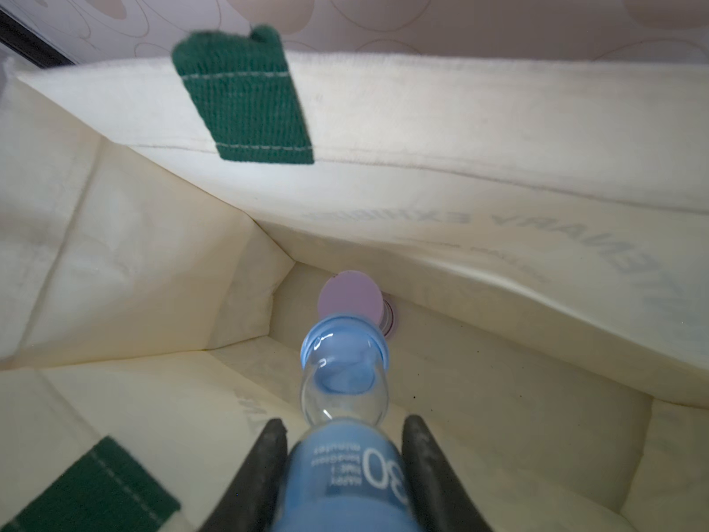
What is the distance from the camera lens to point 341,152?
0.10m

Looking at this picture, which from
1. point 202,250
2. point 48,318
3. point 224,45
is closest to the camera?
point 224,45

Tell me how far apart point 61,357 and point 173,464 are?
0.07 meters

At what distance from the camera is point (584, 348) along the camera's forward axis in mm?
197

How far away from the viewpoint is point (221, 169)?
128mm

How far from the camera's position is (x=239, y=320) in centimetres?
24.8

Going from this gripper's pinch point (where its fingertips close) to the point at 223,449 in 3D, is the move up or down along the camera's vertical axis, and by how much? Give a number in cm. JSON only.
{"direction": "down", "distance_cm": 2.5}

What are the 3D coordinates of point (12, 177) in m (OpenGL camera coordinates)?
(-0.123, 0.029, -0.102)

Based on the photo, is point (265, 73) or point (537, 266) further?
point (537, 266)

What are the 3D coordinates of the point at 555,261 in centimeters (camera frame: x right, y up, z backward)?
(8.2, 0.2, -12.5)

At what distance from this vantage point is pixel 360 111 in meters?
0.09

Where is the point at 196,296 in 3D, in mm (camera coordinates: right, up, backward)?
(-107, -19, -197)

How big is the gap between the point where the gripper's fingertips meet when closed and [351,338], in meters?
0.04

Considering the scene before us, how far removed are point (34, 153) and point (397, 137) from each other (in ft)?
0.43

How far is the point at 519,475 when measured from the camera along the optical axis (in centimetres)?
22.0

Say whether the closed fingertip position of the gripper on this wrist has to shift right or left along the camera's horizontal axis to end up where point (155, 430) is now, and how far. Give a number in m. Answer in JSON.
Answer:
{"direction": "left", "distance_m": 0.082}

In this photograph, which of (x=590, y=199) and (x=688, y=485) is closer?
(x=590, y=199)

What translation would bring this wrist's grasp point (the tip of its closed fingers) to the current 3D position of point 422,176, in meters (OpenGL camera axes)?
(0.025, 0.078, -0.005)

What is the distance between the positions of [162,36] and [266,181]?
39.4 cm

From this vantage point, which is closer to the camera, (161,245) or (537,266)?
(537,266)

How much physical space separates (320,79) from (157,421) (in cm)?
14.3

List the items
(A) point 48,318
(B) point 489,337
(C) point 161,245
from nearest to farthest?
(A) point 48,318
(C) point 161,245
(B) point 489,337

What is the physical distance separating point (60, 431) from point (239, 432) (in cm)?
6.6

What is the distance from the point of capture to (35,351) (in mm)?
119

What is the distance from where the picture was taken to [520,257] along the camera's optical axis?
0.445ft

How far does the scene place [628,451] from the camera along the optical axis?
0.710ft

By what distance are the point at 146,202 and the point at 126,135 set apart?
37 millimetres
